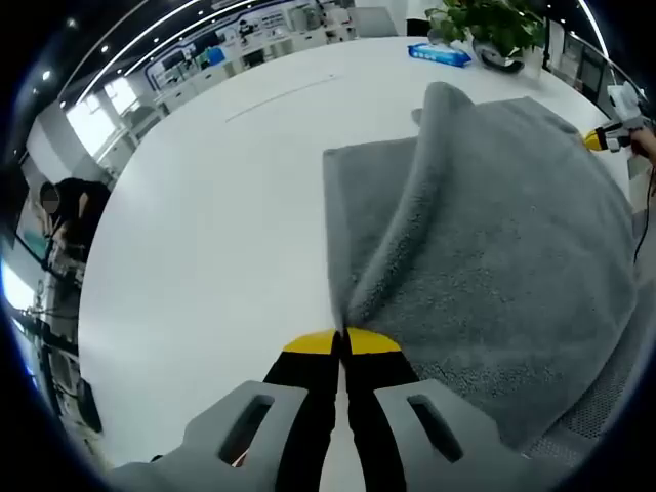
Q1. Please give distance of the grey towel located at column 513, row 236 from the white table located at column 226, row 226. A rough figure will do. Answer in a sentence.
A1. The distance from the grey towel located at column 513, row 236 to the white table located at column 226, row 226 is 24 centimetres.

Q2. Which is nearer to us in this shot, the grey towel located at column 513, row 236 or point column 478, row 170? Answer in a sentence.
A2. Checking the grey towel located at column 513, row 236 against point column 478, row 170, the one with less depth is the grey towel located at column 513, row 236.

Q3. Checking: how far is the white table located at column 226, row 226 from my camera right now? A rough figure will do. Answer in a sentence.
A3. The distance between the lens and the white table located at column 226, row 226 is 19 centimetres.

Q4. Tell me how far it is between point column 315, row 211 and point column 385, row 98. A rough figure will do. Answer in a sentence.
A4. The actual distance between point column 315, row 211 and point column 385, row 98 is close to 23 centimetres.

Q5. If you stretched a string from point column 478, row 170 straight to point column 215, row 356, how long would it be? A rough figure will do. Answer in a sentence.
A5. Going straight from point column 478, row 170 to point column 215, row 356 covers 26 centimetres.

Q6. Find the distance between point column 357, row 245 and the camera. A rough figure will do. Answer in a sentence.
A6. By my estimate, point column 357, row 245 is 15 centimetres from the camera.

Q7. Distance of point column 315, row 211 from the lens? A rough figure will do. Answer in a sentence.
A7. Point column 315, row 211 has a depth from the camera of 18 centimetres.

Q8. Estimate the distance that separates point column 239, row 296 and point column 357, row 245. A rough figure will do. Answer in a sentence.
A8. Point column 239, row 296 and point column 357, row 245 are 9 centimetres apart.

